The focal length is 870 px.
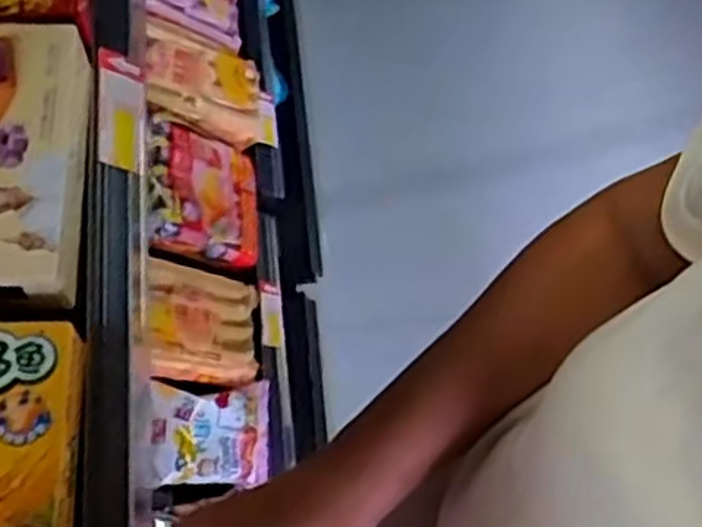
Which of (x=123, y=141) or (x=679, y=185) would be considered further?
(x=123, y=141)

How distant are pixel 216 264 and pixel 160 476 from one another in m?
0.270

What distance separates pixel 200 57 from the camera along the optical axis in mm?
1203

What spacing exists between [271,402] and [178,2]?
1.894 ft

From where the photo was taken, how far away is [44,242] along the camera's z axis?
492 mm

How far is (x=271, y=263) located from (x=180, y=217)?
0.717 ft

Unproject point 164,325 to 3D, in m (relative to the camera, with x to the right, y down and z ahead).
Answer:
(-0.216, 0.072, 1.007)

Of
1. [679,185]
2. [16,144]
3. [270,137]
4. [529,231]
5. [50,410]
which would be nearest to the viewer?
[679,185]

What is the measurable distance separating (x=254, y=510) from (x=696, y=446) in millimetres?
224

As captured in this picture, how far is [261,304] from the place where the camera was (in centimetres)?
114.1

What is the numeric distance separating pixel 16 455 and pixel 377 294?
2.035m

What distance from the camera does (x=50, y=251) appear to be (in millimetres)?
489

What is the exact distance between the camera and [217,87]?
1.205m

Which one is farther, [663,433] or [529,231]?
[529,231]

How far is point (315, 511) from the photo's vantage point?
406mm

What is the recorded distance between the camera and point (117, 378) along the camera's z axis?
522mm

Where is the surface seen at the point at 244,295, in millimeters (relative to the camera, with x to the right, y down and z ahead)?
(-138, 41, 1115)

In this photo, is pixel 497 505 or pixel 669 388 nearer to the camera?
pixel 669 388

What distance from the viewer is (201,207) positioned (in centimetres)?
108.3

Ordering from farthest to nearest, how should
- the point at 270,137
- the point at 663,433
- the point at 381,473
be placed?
the point at 270,137, the point at 381,473, the point at 663,433

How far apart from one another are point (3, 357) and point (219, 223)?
0.633 meters

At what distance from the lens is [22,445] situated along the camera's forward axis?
45.6 cm

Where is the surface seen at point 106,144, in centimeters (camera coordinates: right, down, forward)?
(-16.4, -7.9, 58.0)
